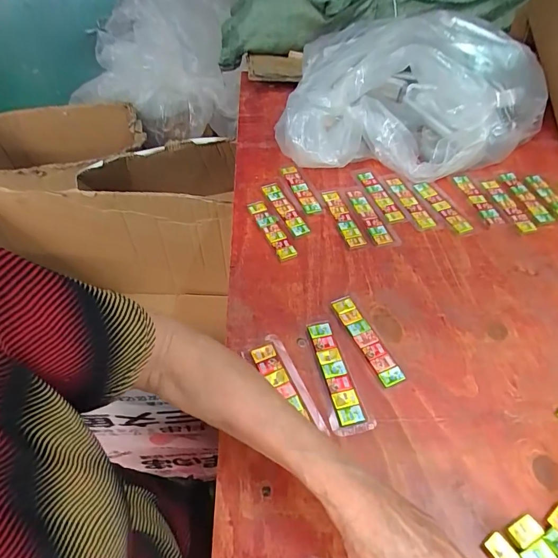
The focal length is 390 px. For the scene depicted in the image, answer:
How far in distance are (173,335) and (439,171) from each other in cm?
52.2

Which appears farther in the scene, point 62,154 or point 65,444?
point 62,154

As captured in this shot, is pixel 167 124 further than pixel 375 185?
Yes

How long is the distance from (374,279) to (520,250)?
0.714 ft

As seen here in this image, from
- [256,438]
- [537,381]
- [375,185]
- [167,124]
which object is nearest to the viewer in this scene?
[256,438]

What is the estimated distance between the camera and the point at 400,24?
2.163 ft

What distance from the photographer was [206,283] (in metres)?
0.93

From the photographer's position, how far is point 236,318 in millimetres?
482

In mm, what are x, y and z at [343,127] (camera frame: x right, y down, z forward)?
(115, -270, 692)

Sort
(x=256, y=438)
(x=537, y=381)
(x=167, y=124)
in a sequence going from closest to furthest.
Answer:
(x=256, y=438) < (x=537, y=381) < (x=167, y=124)

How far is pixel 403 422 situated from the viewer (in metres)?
0.40

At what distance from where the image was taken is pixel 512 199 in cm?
61.5

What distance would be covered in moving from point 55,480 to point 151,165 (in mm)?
1097

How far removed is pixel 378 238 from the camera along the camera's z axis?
1.828 ft

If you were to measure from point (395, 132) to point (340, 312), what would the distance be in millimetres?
342

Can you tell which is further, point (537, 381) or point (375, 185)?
point (375, 185)

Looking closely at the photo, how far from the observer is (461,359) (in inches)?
17.29

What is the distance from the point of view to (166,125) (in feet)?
4.90

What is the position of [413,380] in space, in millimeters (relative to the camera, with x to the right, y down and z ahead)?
(147, 111, 424)

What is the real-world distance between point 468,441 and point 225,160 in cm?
97.9

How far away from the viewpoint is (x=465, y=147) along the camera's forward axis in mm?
619

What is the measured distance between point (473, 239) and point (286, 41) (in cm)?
77.1

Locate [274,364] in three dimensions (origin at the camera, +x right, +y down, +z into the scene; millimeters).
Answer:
(-5, 94, 429)
